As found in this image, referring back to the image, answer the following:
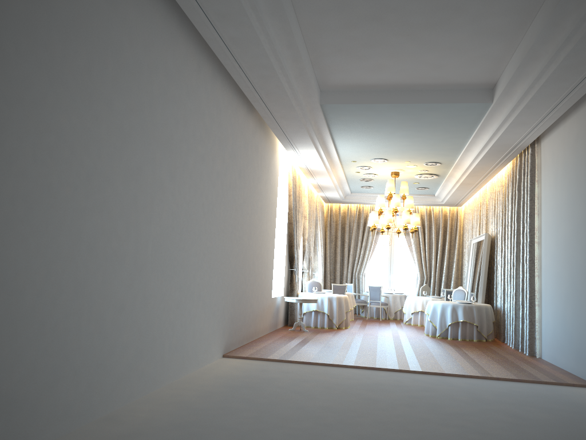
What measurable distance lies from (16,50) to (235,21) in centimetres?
281

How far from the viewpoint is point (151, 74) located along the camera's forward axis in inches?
206

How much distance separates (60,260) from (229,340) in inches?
187

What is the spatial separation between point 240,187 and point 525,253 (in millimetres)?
5934

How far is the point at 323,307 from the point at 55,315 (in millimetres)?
9506

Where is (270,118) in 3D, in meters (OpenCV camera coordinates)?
(-0.39, -1.81, 9.09)

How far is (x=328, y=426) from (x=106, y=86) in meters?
3.59

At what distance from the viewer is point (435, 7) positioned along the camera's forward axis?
6.07 m

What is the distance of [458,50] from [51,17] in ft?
17.8

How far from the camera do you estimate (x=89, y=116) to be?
417cm

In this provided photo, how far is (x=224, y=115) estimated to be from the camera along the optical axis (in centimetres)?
765

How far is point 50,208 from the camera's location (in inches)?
146

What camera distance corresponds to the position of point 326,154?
12179mm

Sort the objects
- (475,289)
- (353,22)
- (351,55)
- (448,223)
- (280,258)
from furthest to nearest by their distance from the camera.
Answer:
(448,223), (475,289), (280,258), (351,55), (353,22)

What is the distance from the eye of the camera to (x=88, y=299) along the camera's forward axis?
424cm

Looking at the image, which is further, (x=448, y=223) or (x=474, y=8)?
(x=448, y=223)

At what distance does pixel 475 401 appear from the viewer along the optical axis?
5830 mm

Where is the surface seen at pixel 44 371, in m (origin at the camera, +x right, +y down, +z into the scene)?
(-1.82, 1.11, 3.72)

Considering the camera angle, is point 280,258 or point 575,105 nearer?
point 575,105

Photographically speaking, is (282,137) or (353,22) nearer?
(353,22)

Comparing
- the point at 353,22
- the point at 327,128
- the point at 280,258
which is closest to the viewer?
the point at 353,22

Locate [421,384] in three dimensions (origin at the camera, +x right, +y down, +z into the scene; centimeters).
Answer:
(169, 216, 668)

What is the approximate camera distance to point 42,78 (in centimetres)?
359
